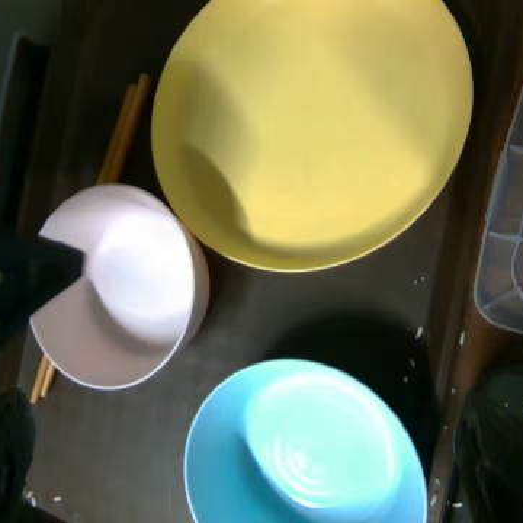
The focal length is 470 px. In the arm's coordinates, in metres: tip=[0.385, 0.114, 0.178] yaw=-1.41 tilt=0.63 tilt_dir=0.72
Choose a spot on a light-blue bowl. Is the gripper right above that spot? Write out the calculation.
Light-blue bowl: pixel (302, 452)
Going straight down, the gripper lands at: (358, 351)
Gap right in the picture ≈ -0.033 m
Gap up in the picture ≈ -0.059 m
Picture right, in the arm's axes = (cos(yaw), sin(yaw)) = (cos(-1.41), sin(-1.41)) = (0.160, -0.987)
Picture up, in the arm's axes = (-sin(yaw), cos(yaw)) = (0.987, 0.160)
Move = gap right × picture right + gap up × picture up = -0.033 × (0.160, -0.987) + (-0.059) × (0.987, 0.160) = (-0.064, 0.023) m
Goal = tip + move = (0.385, 0.114) + (-0.064, 0.023) = (0.321, 0.137) m
Distance to move = √((-0.064)² + 0.023²) = 0.068 m
Lined up (within 0.02 m)? 0.068 ≥ 0.02, so no
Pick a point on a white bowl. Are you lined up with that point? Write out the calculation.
White bowl: pixel (112, 327)
Going straight down, the gripper lands at: (358, 351)
Gap right in the picture ≈ -0.163 m
Gap up in the picture ≈ 0.010 m
Picture right, in the arm's axes = (cos(yaw), sin(yaw)) = (cos(-1.41), sin(-1.41)) = (0.160, -0.987)
Picture up, in the arm's axes = (-sin(yaw), cos(yaw)) = (0.987, 0.160)
Move = gap right × picture right + gap up × picture up = -0.163 × (0.160, -0.987) + 0.010 × (0.987, 0.160) = (-0.016, 0.162) m
Goal = tip + move = (0.385, 0.114) + (-0.016, 0.162) = (0.369, 0.276) m
Distance to move = √((-0.016)² + 0.162²) = 0.163 m
Lined up (within 0.02 m)? 0.163 ≥ 0.02, so no
